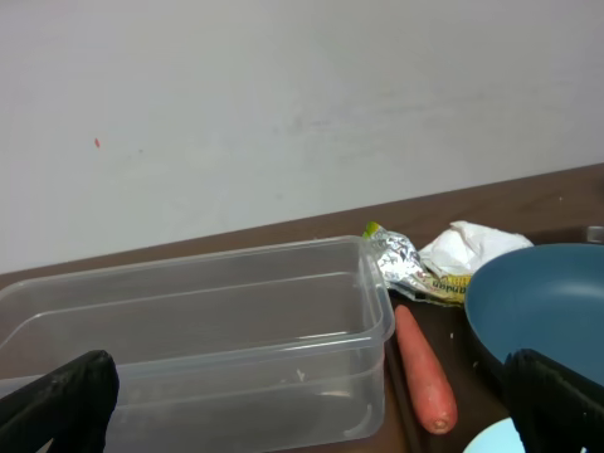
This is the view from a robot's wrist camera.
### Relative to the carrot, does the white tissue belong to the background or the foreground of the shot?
the background

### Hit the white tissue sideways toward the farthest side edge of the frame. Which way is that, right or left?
left

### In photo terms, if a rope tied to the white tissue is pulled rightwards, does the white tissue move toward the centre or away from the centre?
away from the centre

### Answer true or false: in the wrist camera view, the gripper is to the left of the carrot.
true

